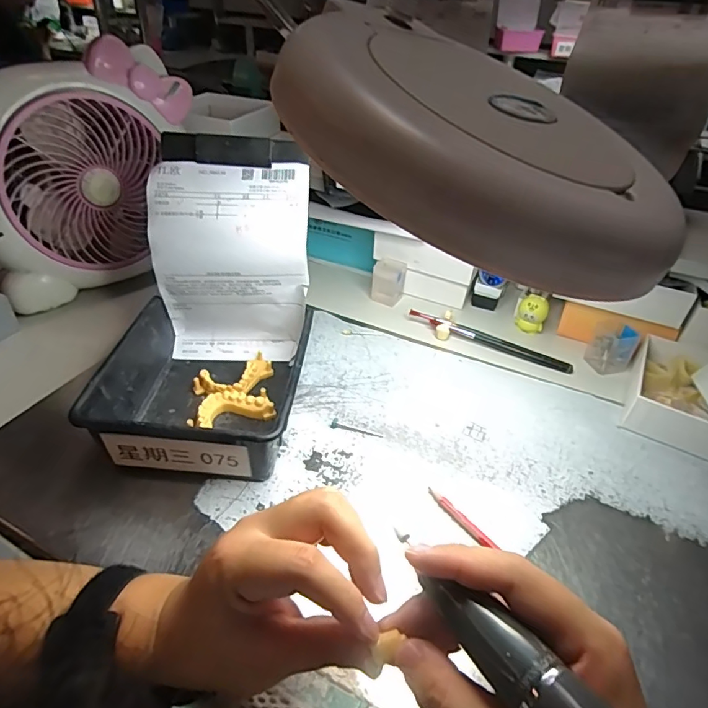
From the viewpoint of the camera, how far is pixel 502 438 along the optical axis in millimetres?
441

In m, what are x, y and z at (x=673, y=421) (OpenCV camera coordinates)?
(0.295, 0.063, 0.440)

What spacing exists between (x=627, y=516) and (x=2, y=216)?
0.653 meters

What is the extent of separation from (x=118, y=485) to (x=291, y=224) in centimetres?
26.4

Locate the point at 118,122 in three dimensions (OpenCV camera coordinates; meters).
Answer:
(-0.266, -0.261, 0.537)

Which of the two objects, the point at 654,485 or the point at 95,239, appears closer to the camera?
the point at 654,485

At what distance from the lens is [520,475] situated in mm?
409

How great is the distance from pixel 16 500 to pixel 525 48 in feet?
6.985

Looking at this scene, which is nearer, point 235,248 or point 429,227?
point 429,227

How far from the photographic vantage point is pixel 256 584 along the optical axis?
0.217 metres

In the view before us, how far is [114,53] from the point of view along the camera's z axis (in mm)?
511

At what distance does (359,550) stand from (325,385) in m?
0.271

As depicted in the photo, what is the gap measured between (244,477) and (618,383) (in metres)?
0.399

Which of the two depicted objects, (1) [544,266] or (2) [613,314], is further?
(2) [613,314]

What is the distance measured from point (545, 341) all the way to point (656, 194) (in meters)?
0.364

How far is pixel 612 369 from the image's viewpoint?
527 millimetres

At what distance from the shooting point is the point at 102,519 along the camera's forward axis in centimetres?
35.9

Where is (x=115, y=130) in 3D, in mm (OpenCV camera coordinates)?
(-270, -253, 541)

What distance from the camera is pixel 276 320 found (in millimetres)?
499

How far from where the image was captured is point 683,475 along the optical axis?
16.40 inches

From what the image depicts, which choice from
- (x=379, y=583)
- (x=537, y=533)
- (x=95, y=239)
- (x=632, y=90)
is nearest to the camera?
(x=379, y=583)

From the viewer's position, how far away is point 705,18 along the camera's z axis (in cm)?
47.1

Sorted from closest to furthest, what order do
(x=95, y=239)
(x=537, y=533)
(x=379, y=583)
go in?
1. (x=379, y=583)
2. (x=537, y=533)
3. (x=95, y=239)
